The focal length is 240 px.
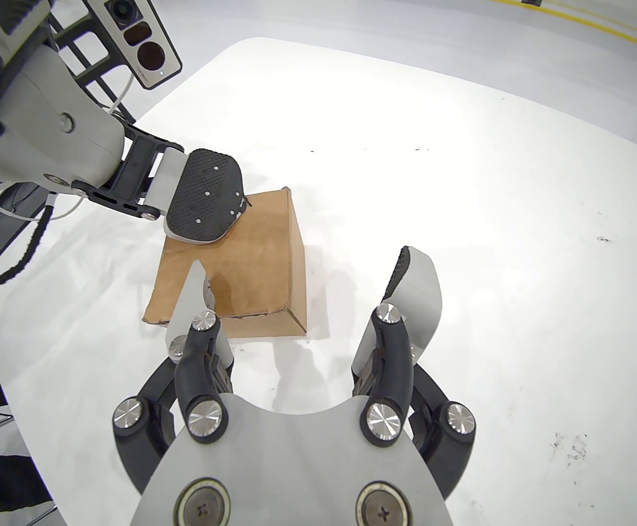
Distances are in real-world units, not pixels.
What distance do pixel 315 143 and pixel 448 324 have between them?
0.733ft

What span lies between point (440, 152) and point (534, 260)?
0.432 ft

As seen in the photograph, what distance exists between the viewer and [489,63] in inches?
48.09

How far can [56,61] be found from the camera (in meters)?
0.089

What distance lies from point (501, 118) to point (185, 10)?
118.90 inches

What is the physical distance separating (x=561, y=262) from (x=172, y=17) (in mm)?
3140

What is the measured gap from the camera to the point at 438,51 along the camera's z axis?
1.314m

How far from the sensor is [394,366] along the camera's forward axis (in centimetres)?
6.5

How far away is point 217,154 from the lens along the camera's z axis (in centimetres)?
14.4

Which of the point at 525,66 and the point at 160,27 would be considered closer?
the point at 160,27

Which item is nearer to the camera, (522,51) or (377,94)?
(377,94)

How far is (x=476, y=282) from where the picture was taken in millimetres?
180

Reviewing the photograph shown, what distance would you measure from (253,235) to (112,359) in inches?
7.14

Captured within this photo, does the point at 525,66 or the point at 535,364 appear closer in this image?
the point at 535,364

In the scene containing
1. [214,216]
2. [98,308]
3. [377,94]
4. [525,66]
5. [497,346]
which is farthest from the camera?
[525,66]

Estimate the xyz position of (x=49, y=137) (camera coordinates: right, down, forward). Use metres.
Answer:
(-0.110, -0.051, 0.095)

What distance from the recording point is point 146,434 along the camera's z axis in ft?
0.214

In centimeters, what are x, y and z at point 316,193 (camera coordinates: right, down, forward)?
(1.0, -6.1, 23.9)

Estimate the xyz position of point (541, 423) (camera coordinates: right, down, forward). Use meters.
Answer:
(0.154, 0.110, 0.136)

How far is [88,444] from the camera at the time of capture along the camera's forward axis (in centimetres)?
17.6

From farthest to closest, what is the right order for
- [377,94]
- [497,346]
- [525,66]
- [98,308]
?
[525,66] > [377,94] > [98,308] > [497,346]

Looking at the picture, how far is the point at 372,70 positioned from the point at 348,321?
32.9cm

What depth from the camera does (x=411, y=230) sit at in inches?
8.13
